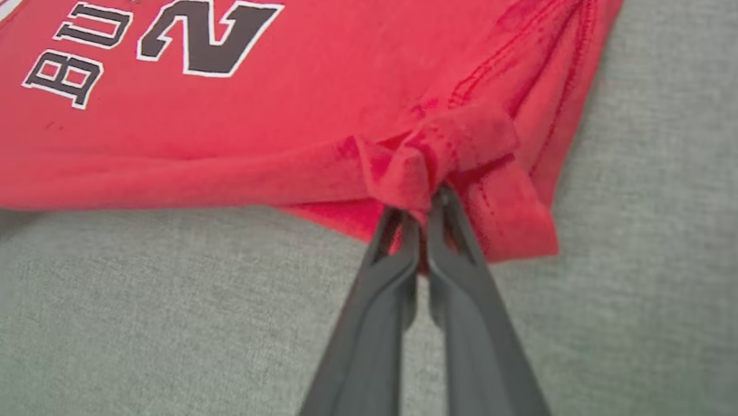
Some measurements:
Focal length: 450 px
> distance the spot at pixel x=602, y=231 and the spot at pixel x=677, y=357
Give it in centimetres. Digits only.
4.2
> Checking: how far is the spot at pixel x=602, y=231 from my camera right now? Give it in centimetres. Digits only.
13.6
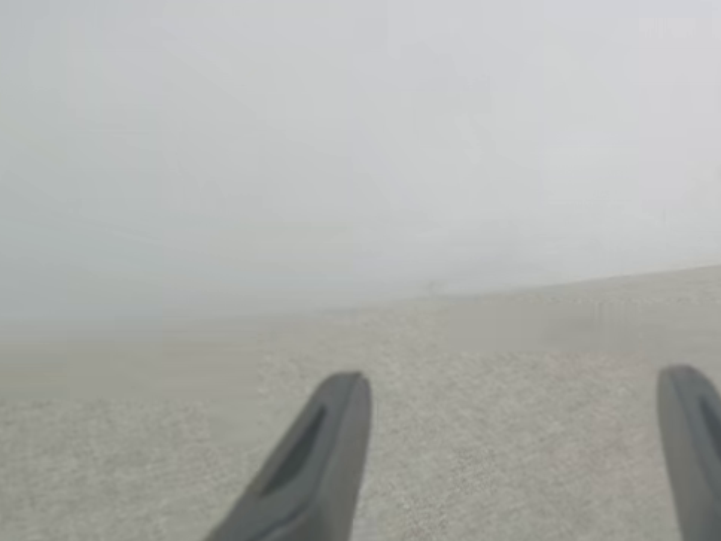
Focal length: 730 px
> distance the spot at pixel x=386, y=330 and the spot at pixel x=516, y=194
Give it in centimetres. Digits only.
29.7
> Checking: how far is the spot at pixel x=100, y=43 from my camera right now? Give it in centimetres. Digits only.
47.0
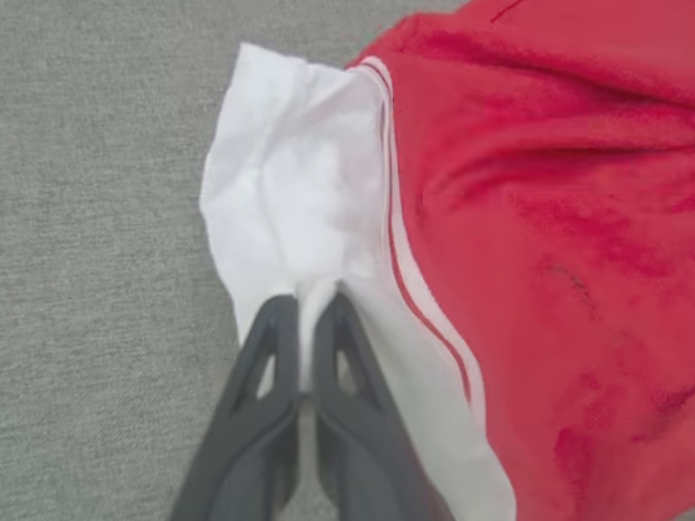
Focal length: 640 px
> distance the spot at pixel x=259, y=445 and the spot at pixel x=73, y=464
Give it in centimetres. Digits only.
11.8
> Checking: how far is the spot at pixel x=514, y=49 from my camera right now? Give it in centimetres. Digits only.
25.2
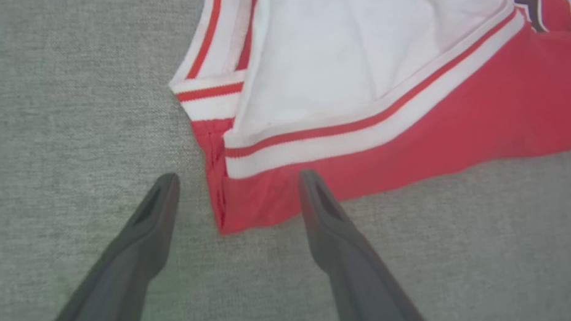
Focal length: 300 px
> distance the spot at pixel x=422, y=59 and the spot at pixel x=9, y=158
Give it in centimetres. Digits only.
17.9
> Checking: how far is the spot at pixel x=531, y=176 from my camera right now? Give it in centimetres. Digits only.
15.9
